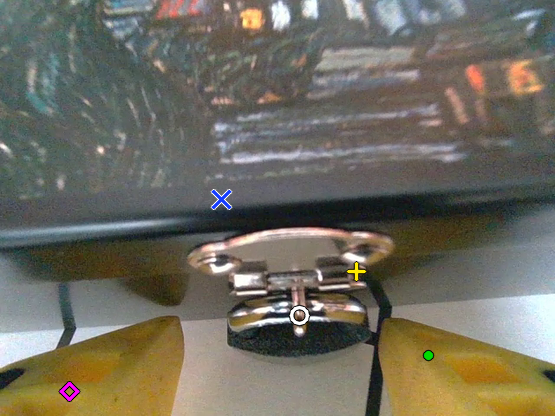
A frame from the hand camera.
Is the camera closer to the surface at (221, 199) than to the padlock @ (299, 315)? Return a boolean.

True

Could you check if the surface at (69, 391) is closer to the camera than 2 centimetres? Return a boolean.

False

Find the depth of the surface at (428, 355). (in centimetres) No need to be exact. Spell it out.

Seven centimetres

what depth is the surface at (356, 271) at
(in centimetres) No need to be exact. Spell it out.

Seven centimetres

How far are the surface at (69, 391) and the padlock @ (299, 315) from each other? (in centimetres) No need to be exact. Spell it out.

Five centimetres

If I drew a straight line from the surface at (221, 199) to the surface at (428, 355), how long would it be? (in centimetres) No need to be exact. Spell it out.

Five centimetres

